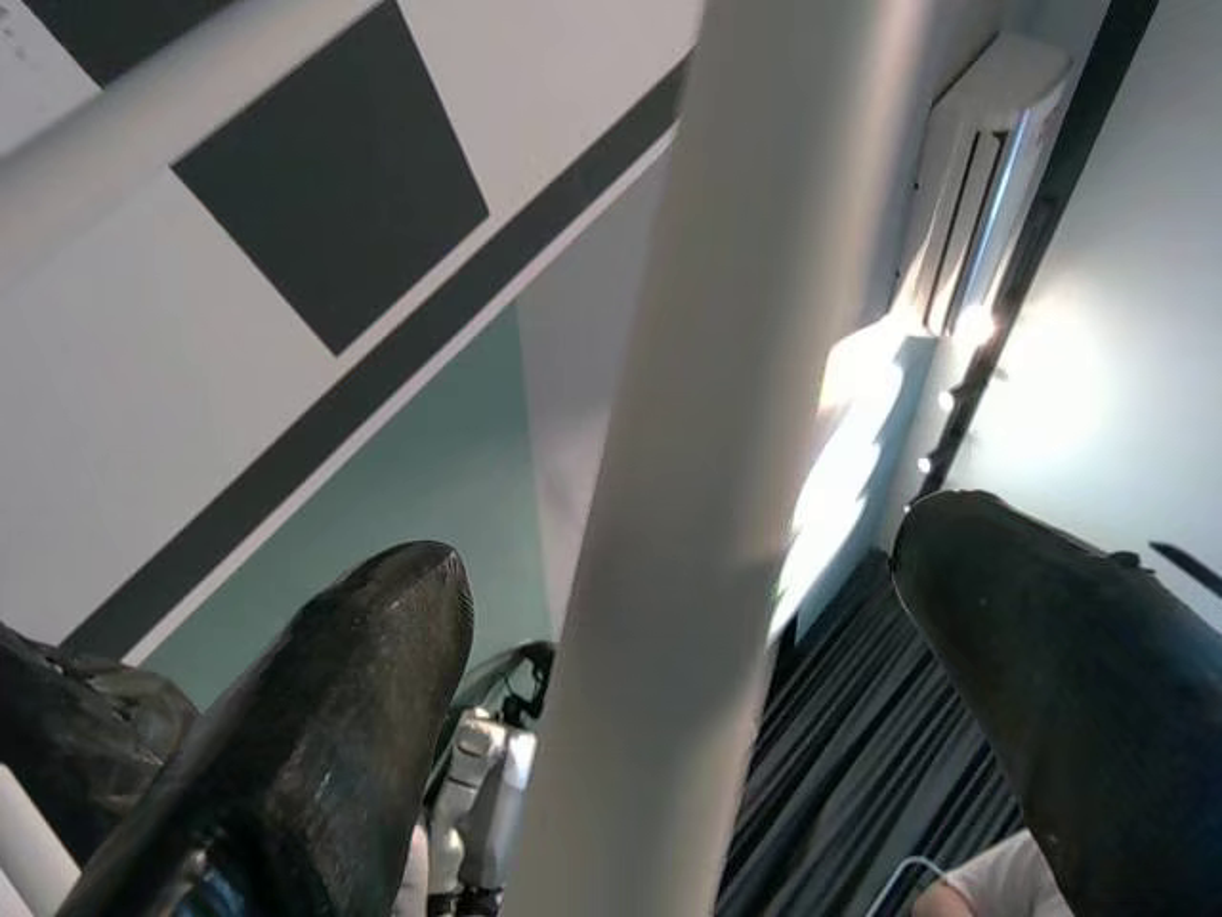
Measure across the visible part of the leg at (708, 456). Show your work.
Real size ≈ 2.8 cm
Opposite edges: (607, 433), (799, 477)
Size in pixels = sqrt((799 - 607)^2 + (477 - 433)^2) = 197 px
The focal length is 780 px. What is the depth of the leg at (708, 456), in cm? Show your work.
Depth = focal length * real size / size in pixels = 780 * 2.8 / 197 = 11.1 cm
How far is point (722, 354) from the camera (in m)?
0.11
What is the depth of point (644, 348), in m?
0.11
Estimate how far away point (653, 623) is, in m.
0.11
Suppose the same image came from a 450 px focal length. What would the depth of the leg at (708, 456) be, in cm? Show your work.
Depth = focal length * real size / size in pixels = 450 * 2.8 / 197 = 6.4 cm
